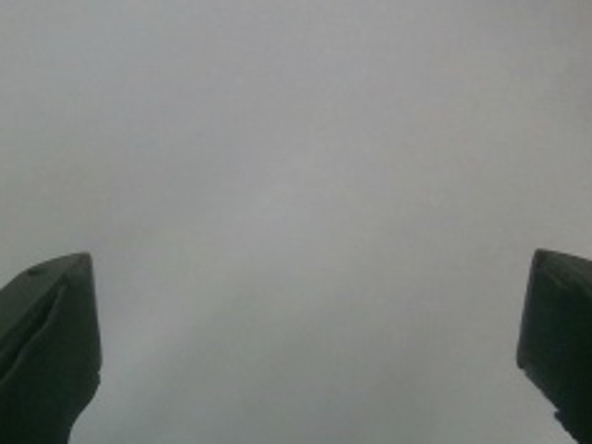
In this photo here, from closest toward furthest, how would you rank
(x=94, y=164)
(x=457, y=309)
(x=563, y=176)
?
(x=94, y=164)
(x=457, y=309)
(x=563, y=176)

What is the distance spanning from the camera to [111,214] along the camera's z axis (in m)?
0.18

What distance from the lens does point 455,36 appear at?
0.25 meters

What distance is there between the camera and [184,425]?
0.17 m

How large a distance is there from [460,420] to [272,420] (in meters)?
0.07

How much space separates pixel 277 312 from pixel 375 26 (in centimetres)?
12.8

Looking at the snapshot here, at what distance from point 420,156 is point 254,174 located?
0.07 m

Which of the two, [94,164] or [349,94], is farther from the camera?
[349,94]

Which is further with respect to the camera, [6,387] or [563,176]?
[563,176]

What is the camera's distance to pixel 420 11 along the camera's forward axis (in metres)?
0.24

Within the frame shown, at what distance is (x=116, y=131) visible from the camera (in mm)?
191

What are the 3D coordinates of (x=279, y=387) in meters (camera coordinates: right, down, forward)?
(-0.006, 0.057, 0.186)

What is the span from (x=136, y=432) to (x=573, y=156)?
21.4cm

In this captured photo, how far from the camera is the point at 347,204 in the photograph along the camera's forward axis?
0.21 metres

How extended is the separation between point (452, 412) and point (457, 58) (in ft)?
0.48

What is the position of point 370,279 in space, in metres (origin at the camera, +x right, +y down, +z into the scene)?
(0.027, 0.022, 0.206)

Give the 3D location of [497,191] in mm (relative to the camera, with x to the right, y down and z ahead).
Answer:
(83, -12, 233)

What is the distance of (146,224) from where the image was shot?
0.611ft

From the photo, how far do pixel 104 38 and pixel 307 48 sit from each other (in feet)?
0.26

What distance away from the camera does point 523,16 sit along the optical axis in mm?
261

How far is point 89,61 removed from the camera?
0.639ft

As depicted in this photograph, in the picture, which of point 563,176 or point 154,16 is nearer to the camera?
point 154,16

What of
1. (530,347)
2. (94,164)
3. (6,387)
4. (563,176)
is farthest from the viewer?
(563,176)
